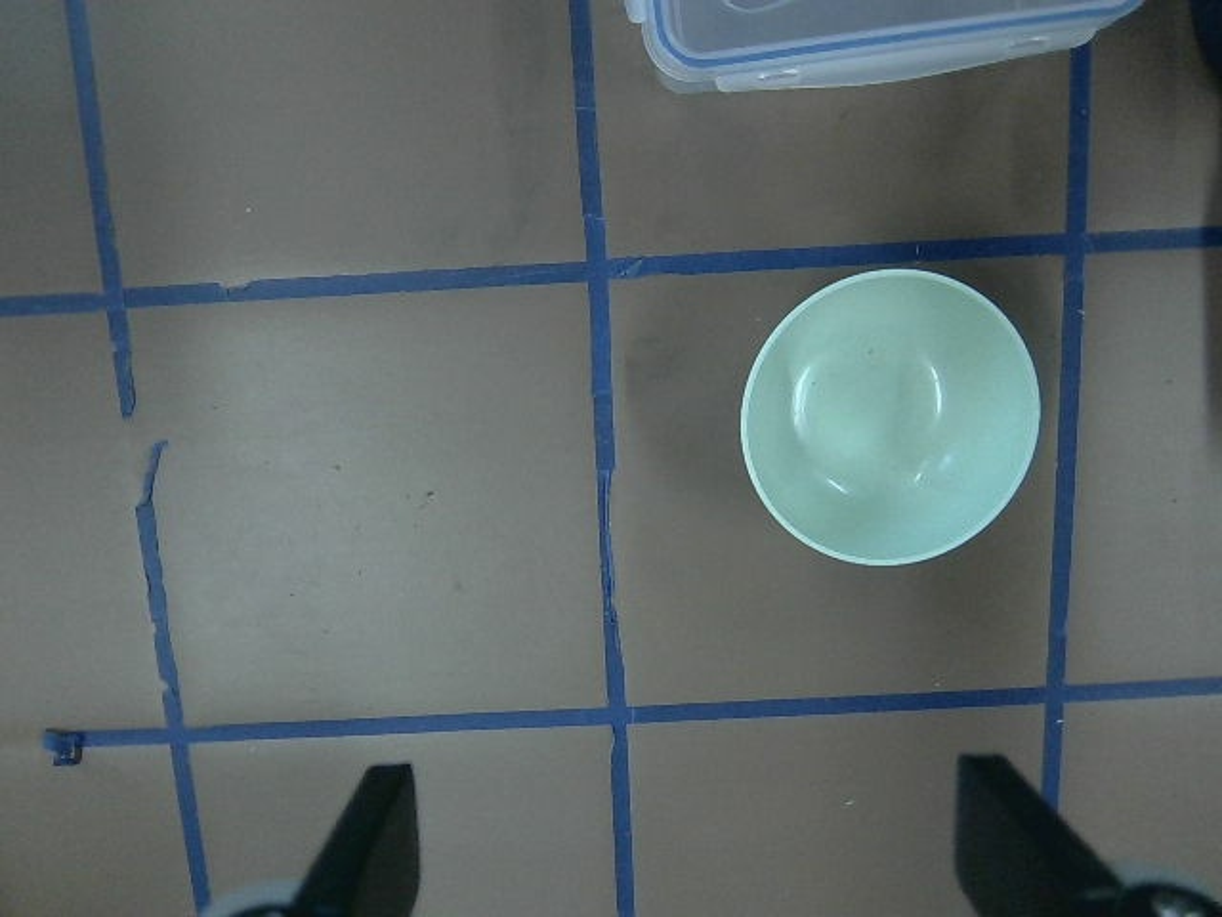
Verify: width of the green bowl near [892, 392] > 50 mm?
Yep.
